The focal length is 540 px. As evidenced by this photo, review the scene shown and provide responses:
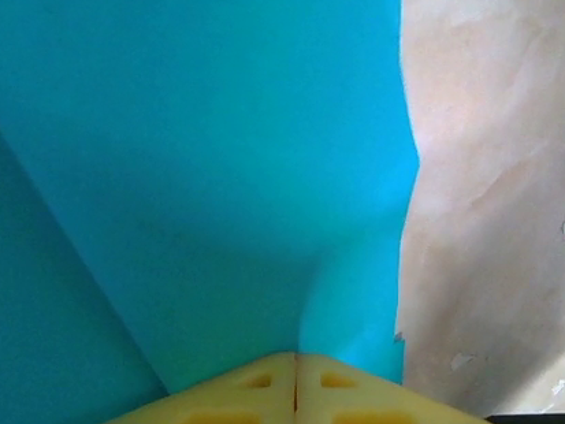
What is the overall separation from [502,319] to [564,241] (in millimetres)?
31

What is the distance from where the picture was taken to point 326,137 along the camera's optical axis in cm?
7.9

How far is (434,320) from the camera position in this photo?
0.399ft

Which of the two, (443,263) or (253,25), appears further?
(443,263)

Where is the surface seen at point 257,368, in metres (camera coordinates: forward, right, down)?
(0.086, -0.004, 0.024)

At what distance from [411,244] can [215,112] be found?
5.5 cm

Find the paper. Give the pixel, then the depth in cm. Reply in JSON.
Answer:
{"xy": [136, 56], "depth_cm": 5.7}

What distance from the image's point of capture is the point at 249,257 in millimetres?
78

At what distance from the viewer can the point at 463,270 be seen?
122 mm

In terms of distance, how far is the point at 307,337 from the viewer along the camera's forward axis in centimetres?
9.3

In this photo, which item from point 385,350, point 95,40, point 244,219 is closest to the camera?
point 95,40

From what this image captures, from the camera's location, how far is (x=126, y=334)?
0.069 m

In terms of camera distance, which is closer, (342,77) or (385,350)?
(342,77)

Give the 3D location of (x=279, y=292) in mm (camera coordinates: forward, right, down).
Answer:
(84, 0, 12)

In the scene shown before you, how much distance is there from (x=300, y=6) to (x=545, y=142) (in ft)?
0.274

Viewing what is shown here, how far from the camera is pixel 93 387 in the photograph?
69 mm

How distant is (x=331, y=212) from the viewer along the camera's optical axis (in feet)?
0.280
